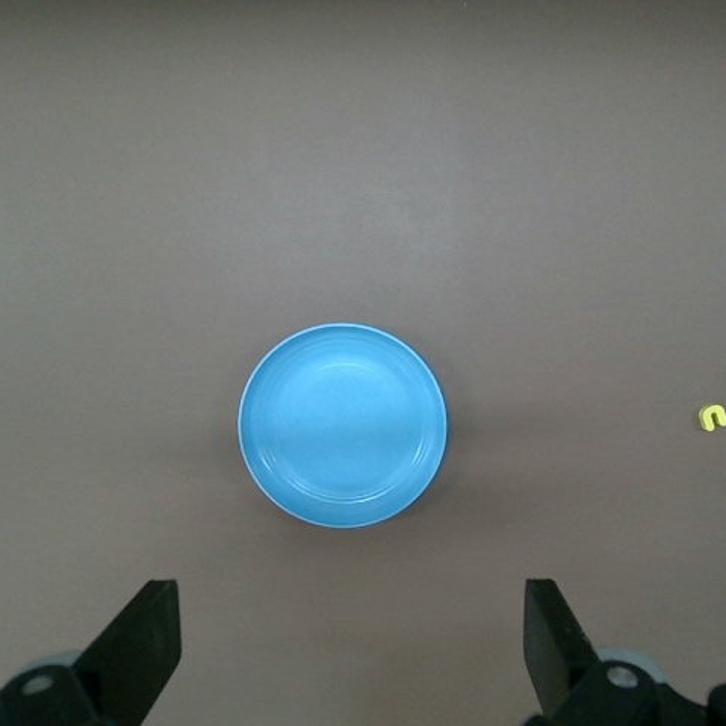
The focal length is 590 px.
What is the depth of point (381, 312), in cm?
57.0
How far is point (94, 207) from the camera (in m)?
0.555
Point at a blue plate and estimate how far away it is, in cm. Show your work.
Location: (342, 425)
Edge pixels: (238, 426), (446, 426)
Span in the image = 446 − 238 = 208 px
Physical span ≈ 20.0 cm
Depth = focal length × physical span / span in the image = 590 × 20.0 / 208 = 56.7 cm
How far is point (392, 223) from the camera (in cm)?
56.1
